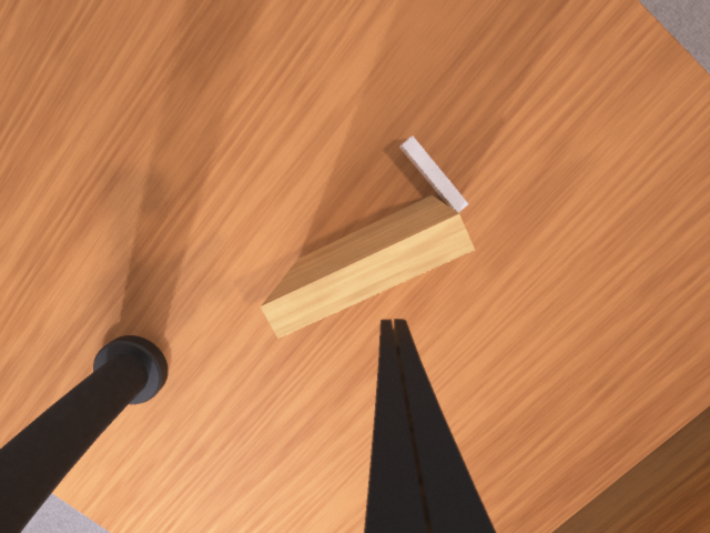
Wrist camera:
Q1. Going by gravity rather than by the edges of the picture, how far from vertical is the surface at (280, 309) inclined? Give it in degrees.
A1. 90 deg

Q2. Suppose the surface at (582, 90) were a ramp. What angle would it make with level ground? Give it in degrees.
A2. 0 deg

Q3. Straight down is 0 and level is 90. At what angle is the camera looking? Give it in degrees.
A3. 14 deg

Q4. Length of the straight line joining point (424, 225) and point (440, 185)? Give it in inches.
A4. 4.2 in

